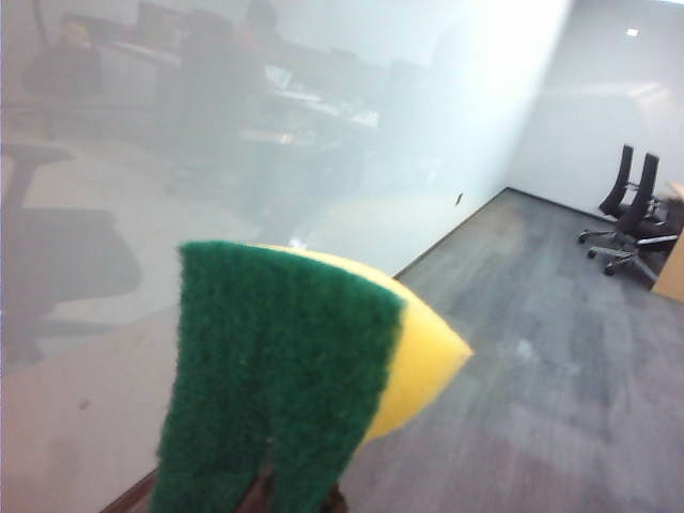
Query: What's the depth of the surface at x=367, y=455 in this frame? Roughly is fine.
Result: roughly 150 cm
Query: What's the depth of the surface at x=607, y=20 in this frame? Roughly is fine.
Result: roughly 430 cm
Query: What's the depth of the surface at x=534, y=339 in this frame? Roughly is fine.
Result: roughly 249 cm
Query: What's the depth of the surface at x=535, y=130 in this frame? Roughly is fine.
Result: roughly 484 cm
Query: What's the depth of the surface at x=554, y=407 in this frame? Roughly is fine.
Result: roughly 197 cm
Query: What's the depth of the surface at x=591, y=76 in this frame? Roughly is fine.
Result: roughly 446 cm
